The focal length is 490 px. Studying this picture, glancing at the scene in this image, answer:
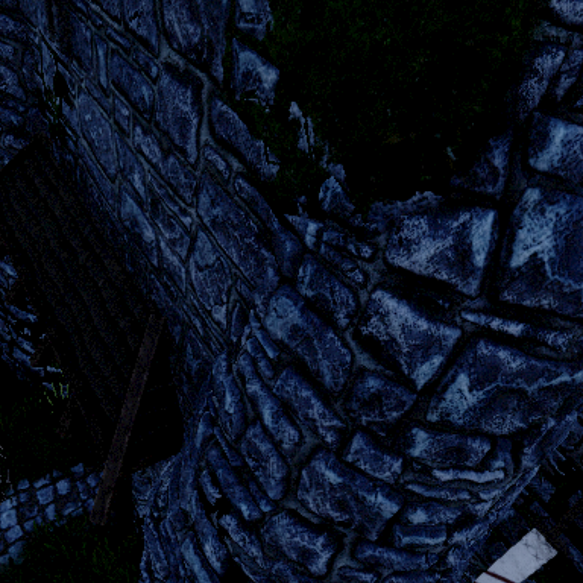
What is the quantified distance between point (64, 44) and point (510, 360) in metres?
6.17

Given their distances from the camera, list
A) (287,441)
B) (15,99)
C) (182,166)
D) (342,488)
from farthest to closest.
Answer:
(15,99), (182,166), (287,441), (342,488)

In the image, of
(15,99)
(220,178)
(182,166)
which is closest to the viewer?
(220,178)

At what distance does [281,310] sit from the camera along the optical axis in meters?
3.35

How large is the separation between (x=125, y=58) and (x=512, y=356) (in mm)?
4415

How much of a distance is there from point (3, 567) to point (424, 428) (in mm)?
9485

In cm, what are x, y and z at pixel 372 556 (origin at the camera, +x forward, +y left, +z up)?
(359, -63, -201)

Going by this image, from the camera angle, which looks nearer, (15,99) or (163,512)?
(163,512)

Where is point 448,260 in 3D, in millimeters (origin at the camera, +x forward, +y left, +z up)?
(2329, -780, 151)

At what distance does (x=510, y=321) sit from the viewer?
2284 mm

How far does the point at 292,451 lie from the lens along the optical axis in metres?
3.54

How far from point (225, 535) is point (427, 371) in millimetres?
2961

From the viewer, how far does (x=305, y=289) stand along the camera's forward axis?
10.0 ft

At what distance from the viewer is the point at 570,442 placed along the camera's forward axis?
5396 millimetres

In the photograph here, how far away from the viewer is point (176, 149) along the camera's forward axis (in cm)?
438

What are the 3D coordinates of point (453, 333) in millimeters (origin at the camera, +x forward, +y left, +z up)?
(2380, -823, -212)

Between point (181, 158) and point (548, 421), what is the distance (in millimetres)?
3516

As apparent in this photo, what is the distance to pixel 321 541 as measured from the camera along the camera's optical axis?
12.1ft

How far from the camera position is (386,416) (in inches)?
111

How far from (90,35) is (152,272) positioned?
2.57m

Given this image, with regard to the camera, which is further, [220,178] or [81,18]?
[81,18]

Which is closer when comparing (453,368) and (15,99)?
(453,368)

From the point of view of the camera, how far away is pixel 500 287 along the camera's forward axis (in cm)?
226
